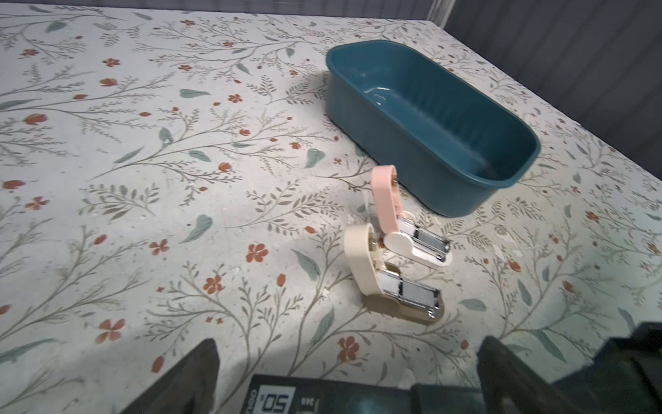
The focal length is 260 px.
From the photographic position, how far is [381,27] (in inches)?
23.03

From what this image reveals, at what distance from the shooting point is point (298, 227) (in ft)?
0.774

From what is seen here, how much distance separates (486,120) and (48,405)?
43.6 centimetres

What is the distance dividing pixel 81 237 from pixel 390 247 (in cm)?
23.2

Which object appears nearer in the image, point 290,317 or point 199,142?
point 290,317

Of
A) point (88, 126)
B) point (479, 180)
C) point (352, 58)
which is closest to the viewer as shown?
point (479, 180)

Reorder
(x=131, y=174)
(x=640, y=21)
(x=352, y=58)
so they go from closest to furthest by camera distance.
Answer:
(x=131, y=174) → (x=352, y=58) → (x=640, y=21)

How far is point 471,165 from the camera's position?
33.6 cm

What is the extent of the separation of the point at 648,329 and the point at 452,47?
2.172 ft

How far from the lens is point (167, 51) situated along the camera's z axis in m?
0.358

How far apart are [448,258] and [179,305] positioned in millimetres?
215

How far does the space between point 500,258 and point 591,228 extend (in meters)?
0.168

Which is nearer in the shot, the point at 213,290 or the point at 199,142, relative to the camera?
the point at 213,290

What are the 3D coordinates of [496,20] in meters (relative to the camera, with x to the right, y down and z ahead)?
(0.415, -0.438, 0.625)

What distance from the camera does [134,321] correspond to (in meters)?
0.174

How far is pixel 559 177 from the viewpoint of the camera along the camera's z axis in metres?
0.364

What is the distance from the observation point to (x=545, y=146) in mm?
412

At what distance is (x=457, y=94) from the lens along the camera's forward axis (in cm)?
34.0

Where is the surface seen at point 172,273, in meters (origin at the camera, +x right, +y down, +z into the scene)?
(-0.111, 0.043, 0.195)

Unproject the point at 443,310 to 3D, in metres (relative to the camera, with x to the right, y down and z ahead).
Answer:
(0.090, 0.077, 0.205)

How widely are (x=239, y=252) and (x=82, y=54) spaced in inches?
12.17

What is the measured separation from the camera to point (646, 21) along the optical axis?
0.423 metres

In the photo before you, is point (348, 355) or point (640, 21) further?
point (640, 21)
